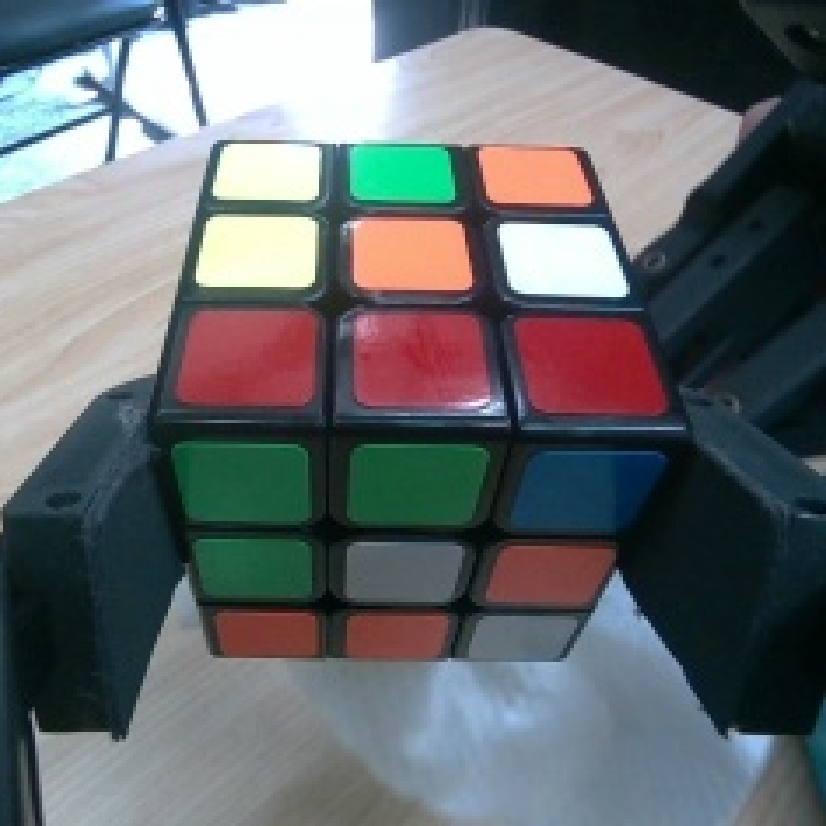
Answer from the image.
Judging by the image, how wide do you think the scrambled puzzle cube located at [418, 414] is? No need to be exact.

0.05 m.

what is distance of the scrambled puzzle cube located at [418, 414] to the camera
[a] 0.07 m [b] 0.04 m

[a] 0.07 m

